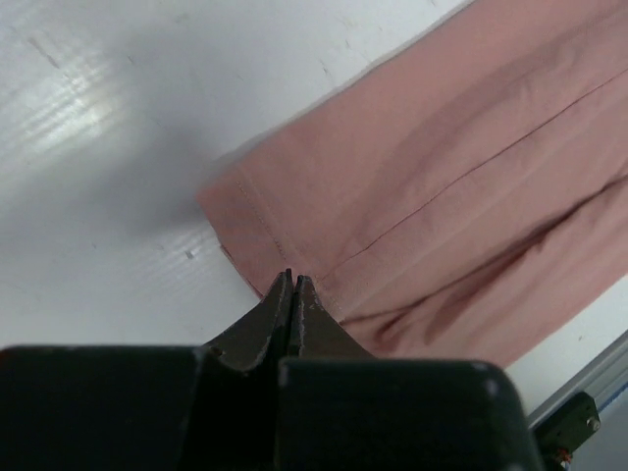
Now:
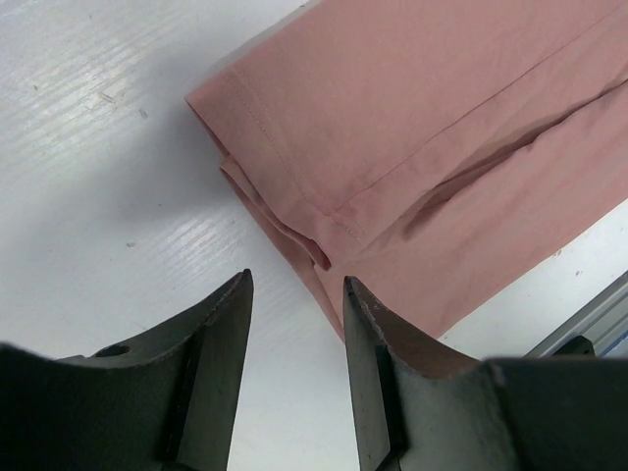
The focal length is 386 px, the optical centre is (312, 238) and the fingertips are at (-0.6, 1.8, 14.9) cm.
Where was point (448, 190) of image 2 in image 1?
[466, 289]
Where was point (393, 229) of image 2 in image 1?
[406, 328]
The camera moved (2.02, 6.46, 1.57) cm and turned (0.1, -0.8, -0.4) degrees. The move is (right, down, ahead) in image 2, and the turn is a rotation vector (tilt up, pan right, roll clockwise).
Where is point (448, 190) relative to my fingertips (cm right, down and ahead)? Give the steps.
Match in image 1: (466, 289)
Lens distortion: small
Corrected for the turn = (466, 289) rotated by (-0.1, 0.8, 0.4) degrees = (472, 291)
Shift in y = 291 - 190 = 101 px
Pixels from centre = 291 - 238 = 53 px
Depth = (focal length * move down - pixels from centre * move ahead) / shift = (386 * 6.46 - 53 * 1.57) / 101 = (2493.56 - 83.21) / 101 = 2410.35 / 101 = 23.9 cm
Right of the camera = (x - centre x) * depth / focal length = (448 - 312) * 23.9 / 386 = 8.4 cm
Down from the camera = (y - centre y) * depth / focal length = (190 - 238) * 23.9 / 386 = -3.0 cm
From the fingertips = (right, down, depth) - fingertips = (8.4, -3.0, 23.9) - (-0.6, 1.8, 14.9) = (9.0, -4.8, 9.0) cm
Between the fingers? no
